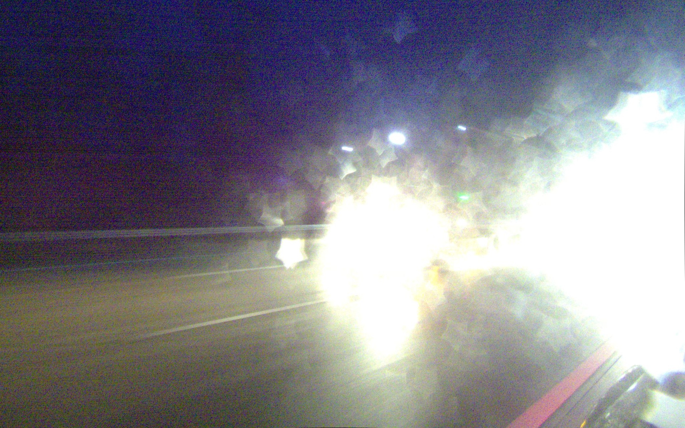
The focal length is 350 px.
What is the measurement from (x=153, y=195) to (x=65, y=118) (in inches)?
527

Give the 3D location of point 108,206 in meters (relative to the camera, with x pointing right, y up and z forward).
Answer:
(-20.38, 0.28, 31.42)

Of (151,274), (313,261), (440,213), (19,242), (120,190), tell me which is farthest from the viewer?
(120,190)

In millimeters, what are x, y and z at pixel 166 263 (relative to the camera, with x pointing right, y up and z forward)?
(-4816, -1447, 9954)

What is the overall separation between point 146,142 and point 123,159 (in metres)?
3.52

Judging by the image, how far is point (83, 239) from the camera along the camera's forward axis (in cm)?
1339

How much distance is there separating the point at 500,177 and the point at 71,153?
4425cm

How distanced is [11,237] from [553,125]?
68.0 meters

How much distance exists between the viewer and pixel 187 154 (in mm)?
43599

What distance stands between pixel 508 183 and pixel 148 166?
48490 mm

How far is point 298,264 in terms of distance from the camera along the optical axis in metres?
9.98

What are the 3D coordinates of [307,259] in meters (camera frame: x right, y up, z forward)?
(-0.96, -1.50, 11.13)

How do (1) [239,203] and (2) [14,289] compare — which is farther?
(1) [239,203]

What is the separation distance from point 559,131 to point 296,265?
195 ft

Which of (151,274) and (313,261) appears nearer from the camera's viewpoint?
(151,274)

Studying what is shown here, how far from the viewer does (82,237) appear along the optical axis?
1348 cm

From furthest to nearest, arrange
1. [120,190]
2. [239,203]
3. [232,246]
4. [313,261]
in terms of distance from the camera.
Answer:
[239,203] > [120,190] > [232,246] > [313,261]

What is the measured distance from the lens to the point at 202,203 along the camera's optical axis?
44.0 metres

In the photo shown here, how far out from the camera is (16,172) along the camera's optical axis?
77.2 ft

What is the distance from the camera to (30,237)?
12.4 metres

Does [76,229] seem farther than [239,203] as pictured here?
No

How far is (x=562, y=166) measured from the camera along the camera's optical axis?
15.4 metres

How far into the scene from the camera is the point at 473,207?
10510mm
